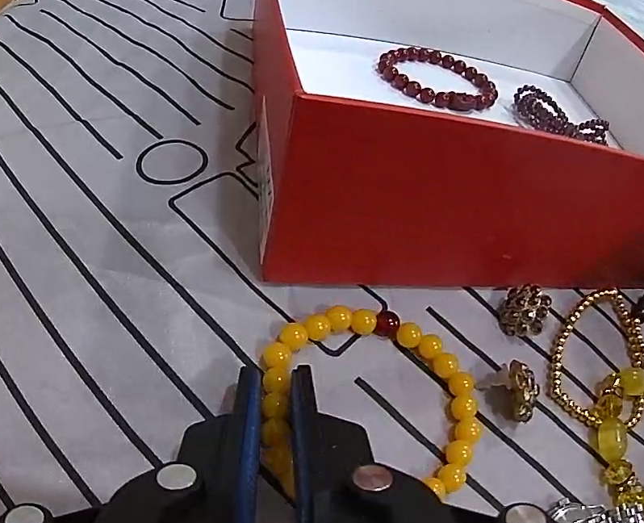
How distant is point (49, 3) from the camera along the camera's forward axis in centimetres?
24.6

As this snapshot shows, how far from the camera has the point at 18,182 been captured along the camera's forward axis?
0.153 m

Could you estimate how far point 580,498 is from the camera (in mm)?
125

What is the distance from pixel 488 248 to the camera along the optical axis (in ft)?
0.489

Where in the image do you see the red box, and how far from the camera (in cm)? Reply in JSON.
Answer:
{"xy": [476, 213], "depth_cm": 13.5}

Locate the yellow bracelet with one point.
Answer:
[375, 326]

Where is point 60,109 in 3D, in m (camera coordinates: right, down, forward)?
(-0.109, -0.064, 0.181)

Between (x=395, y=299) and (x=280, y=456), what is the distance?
65 millimetres

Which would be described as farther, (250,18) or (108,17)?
(250,18)

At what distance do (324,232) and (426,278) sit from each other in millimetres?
42

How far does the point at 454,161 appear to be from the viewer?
118 millimetres

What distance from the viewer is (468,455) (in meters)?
0.126

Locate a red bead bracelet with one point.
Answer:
(436, 80)

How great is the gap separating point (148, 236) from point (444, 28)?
0.221 metres

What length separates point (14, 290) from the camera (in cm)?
12.8

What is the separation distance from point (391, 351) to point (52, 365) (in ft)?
0.317

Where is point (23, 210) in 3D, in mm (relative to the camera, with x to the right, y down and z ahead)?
(-100, -17, 146)

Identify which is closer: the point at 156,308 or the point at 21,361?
the point at 21,361

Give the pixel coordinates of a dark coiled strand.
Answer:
(557, 112)

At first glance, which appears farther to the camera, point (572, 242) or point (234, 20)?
point (234, 20)

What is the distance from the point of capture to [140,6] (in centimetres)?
25.4
